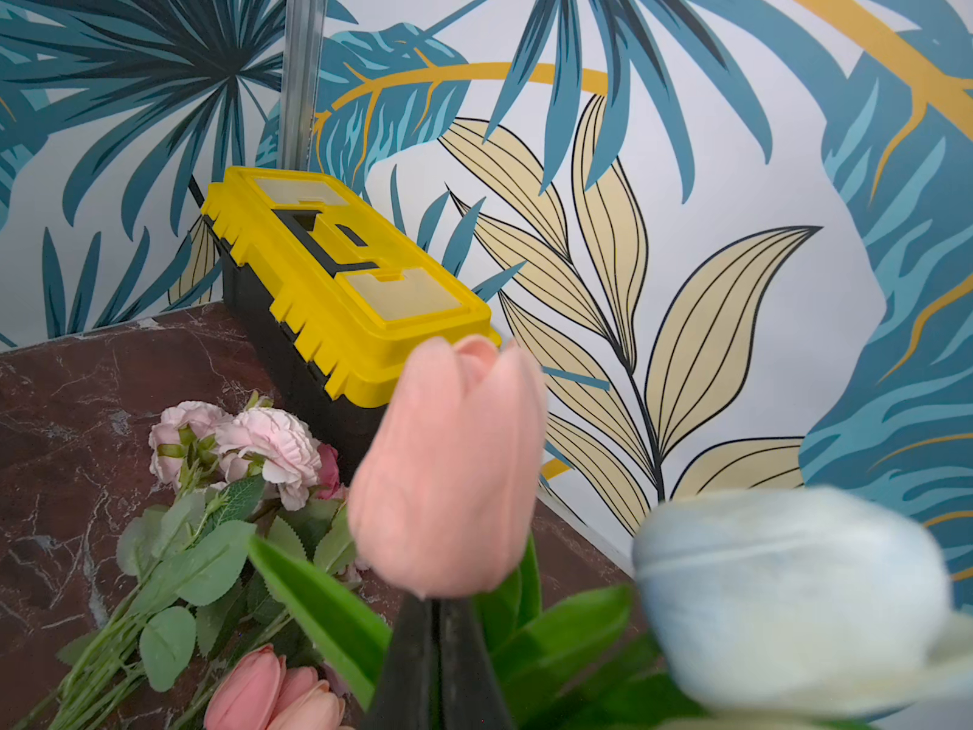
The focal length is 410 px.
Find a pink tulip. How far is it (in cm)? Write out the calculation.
Position in the image: (242, 703)
Opposite edges: (223, 682), (276, 700)
Span in the image = √((276 − 223)² + (700 − 682)²) = 56 px
True span ≈ 3.1 cm
Depth = focal length × true span / span in the image = 410 × 3.1 / 56 = 22.7 cm
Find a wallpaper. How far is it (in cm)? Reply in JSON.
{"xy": [716, 191], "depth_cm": 34.1}
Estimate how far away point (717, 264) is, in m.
0.355
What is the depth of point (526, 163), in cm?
42.5
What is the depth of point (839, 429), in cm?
33.8
